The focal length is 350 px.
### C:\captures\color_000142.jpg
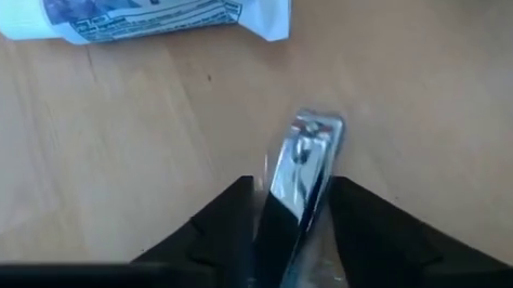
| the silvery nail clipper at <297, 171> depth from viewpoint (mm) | 105 |
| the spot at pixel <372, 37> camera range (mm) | 118 |
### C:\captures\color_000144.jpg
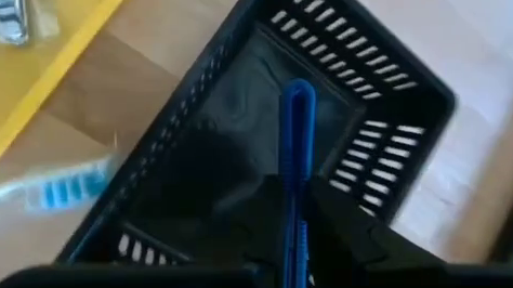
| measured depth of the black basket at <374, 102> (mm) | 196 |
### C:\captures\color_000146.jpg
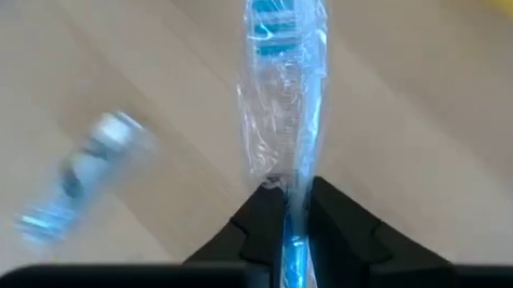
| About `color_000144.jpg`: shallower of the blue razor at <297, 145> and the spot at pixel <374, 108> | blue razor at <297, 145> |
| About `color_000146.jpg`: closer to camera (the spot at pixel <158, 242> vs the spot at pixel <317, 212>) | spot at pixel <317, 212> |
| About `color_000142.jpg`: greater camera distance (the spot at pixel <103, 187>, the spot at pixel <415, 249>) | spot at pixel <103, 187> |
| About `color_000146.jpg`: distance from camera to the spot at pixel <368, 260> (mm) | 60 |
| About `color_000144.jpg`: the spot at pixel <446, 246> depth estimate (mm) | 239 |
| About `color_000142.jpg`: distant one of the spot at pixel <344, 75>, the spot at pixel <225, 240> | spot at pixel <344, 75> |
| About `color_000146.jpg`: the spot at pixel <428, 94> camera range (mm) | 167 |
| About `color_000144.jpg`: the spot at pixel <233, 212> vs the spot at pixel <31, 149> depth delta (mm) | 27 |
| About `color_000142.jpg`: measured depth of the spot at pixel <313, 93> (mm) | 116 |
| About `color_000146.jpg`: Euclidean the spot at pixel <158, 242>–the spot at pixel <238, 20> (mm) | 121 |
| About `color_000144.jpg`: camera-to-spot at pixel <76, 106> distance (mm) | 167 |
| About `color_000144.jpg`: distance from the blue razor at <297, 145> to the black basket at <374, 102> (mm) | 117 |
